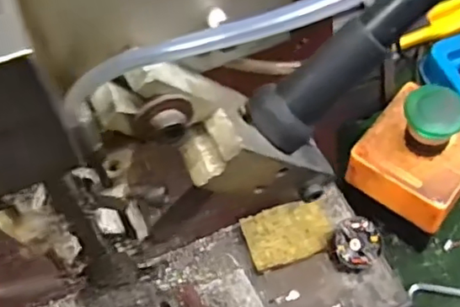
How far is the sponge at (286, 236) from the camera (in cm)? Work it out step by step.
Edges: (246, 248), (330, 219)
Actual span ≈ 5.5 cm
Span in the image = √((330 − 246)² + (248 − 219)²) = 89 px
Focal length ≈ 600 px
Distance = focal length × actual span ÷ span in the image = 600 × 5.5 ÷ 89 = 37.1 cm
